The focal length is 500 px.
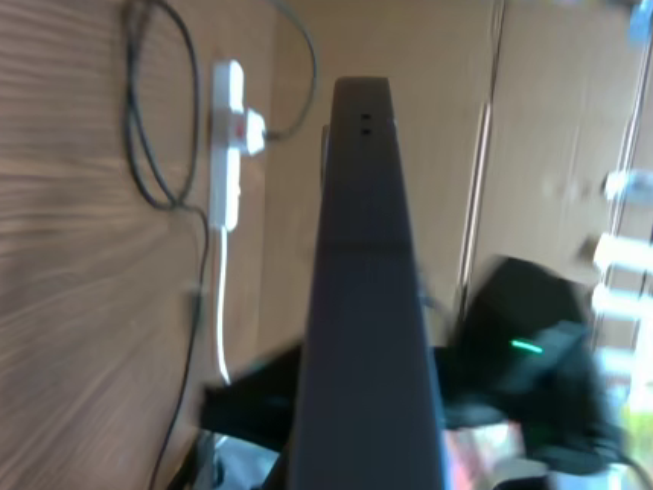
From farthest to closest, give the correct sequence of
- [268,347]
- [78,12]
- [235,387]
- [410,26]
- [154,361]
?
[268,347], [410,26], [154,361], [78,12], [235,387]

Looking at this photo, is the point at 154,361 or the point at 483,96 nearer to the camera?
the point at 154,361

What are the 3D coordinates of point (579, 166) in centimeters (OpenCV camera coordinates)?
(53.0, -16.5, 100.0)

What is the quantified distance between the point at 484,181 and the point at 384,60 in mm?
322

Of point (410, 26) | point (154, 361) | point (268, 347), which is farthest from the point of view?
point (268, 347)

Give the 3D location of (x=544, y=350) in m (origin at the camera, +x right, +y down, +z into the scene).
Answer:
(0.120, 0.058, 0.262)

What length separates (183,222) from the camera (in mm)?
551

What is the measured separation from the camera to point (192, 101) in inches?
21.56

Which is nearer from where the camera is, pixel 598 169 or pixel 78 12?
pixel 78 12

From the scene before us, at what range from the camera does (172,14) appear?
1.549 ft

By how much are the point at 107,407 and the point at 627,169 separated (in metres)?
1.042

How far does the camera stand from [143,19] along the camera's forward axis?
0.416m

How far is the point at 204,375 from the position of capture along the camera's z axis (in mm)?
682

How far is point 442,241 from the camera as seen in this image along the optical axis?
104.5 centimetres

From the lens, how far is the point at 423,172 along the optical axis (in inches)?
40.28

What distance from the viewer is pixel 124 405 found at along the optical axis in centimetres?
44.0

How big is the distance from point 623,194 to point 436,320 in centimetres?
48.1

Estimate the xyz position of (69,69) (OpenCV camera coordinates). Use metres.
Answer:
(-0.159, -0.109, 0.320)

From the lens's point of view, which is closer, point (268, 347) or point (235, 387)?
point (235, 387)

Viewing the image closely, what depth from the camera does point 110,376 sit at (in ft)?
1.343

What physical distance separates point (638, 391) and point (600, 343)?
0.523ft

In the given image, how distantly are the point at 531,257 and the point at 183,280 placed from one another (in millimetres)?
769

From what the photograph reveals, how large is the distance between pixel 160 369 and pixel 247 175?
0.430 meters
